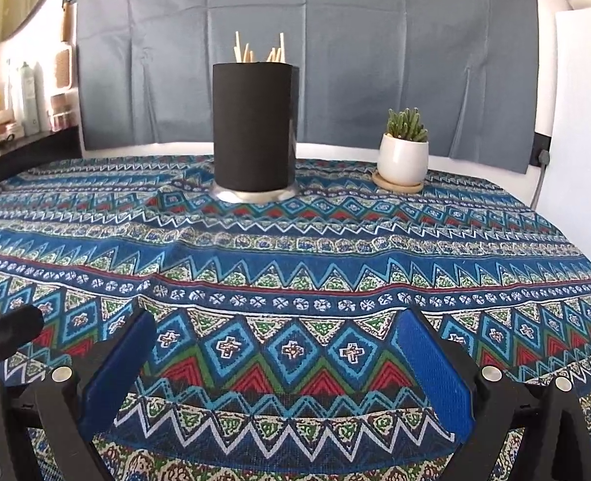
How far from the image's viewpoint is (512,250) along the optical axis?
285mm

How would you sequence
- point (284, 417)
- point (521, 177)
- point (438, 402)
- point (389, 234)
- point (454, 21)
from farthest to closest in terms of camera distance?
point (521, 177) > point (454, 21) > point (389, 234) > point (284, 417) > point (438, 402)

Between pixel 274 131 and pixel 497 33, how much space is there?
626mm

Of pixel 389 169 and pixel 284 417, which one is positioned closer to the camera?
pixel 284 417

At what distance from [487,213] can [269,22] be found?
1.755 feet

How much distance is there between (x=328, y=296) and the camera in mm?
214

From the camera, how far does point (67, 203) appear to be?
33.0 centimetres

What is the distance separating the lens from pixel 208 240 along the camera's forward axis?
0.892ft

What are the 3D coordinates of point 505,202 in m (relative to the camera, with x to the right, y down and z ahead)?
(0.368, -0.060, 0.429)

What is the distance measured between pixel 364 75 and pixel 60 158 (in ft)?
2.47

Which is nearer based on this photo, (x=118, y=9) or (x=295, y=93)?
(x=295, y=93)

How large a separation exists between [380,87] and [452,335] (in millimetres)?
540

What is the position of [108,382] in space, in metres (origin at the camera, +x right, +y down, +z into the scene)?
(-0.052, 0.042, 0.067)

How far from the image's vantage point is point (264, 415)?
0.13 metres

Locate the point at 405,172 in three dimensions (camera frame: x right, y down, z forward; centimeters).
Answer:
(16.1, -9.7, 41.0)

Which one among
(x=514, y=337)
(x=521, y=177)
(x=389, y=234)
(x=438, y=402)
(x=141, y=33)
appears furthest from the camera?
(x=521, y=177)

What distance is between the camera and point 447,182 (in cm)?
48.6

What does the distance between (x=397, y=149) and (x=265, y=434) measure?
38.9cm

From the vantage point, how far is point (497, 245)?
0.962 feet

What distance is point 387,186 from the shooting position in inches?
16.68

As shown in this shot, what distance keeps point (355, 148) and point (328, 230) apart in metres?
0.39

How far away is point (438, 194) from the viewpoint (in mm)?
425

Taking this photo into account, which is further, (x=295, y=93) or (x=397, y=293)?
(x=295, y=93)
